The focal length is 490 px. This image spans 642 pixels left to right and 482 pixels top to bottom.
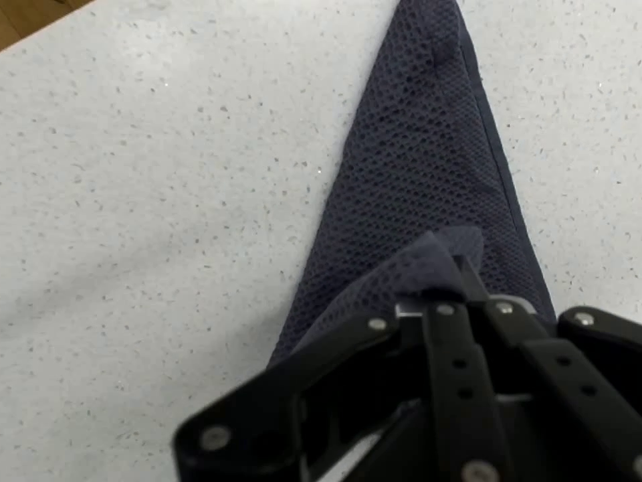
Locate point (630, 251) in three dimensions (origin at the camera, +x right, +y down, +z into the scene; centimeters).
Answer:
(20.4, 0.7, 30.7)

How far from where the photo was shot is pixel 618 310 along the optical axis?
0.317 m

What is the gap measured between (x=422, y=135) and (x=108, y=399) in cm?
24.3

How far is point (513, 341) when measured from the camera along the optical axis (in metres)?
0.108

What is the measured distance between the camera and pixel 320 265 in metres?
0.281

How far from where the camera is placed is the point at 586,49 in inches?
10.74

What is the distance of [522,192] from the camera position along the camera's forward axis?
0.292m

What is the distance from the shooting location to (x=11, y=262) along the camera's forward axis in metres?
0.280

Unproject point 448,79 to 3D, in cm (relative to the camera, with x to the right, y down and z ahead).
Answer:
(7.0, -8.9, 26.4)

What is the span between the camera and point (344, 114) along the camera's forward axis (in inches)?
10.71

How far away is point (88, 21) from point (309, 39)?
110mm

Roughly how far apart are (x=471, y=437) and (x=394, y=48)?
9.00 inches

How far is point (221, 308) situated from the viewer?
0.969ft

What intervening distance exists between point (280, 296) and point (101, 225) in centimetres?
10.7

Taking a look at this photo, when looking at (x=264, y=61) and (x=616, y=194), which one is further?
(x=616, y=194)

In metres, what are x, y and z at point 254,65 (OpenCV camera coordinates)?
(-0.035, -0.094, 0.263)

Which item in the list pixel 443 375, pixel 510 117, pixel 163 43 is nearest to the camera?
pixel 443 375

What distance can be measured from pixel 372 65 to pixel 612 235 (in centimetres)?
18.9

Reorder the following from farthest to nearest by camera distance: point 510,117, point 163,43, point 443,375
point 510,117 → point 163,43 → point 443,375

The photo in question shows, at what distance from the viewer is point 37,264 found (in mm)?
281

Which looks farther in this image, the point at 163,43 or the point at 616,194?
the point at 616,194

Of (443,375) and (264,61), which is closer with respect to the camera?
(443,375)

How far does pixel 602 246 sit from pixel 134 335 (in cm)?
29.6
